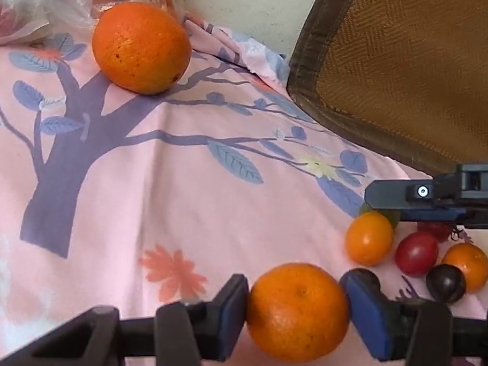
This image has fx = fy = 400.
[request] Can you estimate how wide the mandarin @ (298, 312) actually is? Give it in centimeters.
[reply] approximately 3.5 cm
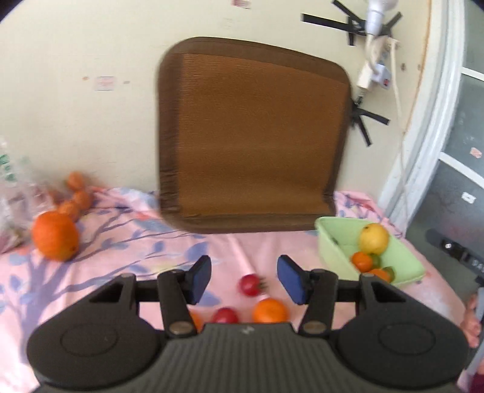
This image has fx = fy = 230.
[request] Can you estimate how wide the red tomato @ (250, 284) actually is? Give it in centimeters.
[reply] approximately 3.1 cm
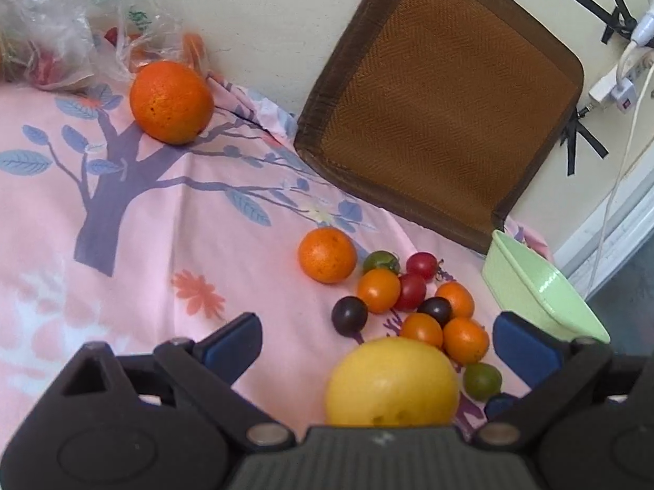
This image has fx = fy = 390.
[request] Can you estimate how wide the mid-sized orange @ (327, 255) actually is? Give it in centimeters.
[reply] approximately 4.3 cm
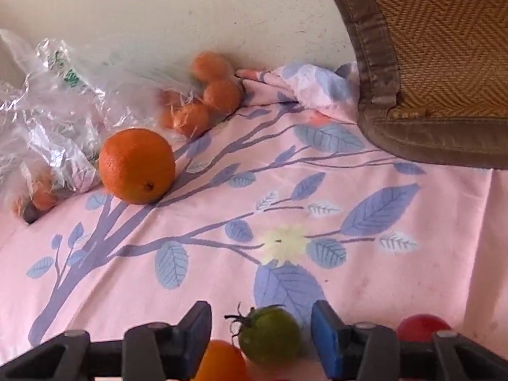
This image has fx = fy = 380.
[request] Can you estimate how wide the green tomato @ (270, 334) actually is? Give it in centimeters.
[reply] approximately 2.9 cm
